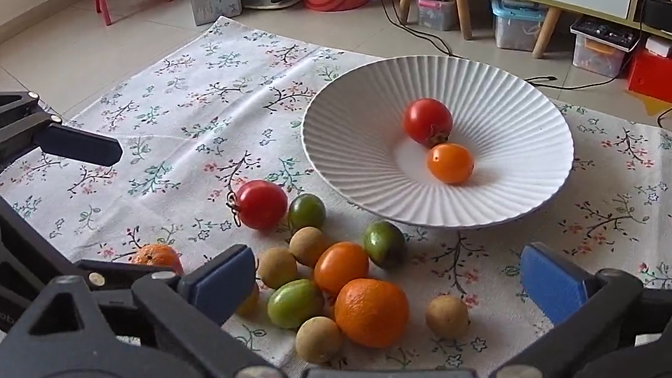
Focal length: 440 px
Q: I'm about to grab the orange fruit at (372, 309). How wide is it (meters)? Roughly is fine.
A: About 0.04 m across.
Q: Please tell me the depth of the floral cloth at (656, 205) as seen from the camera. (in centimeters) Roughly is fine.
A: Maybe 31 cm.
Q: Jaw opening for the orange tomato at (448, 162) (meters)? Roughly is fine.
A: roughly 0.03 m
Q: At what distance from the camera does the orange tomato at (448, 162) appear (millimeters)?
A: It's roughly 321 mm from the lens.
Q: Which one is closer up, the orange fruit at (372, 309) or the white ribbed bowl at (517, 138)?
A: The orange fruit, it seems.
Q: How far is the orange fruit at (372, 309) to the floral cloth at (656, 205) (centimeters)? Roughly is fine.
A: I get 24 cm.
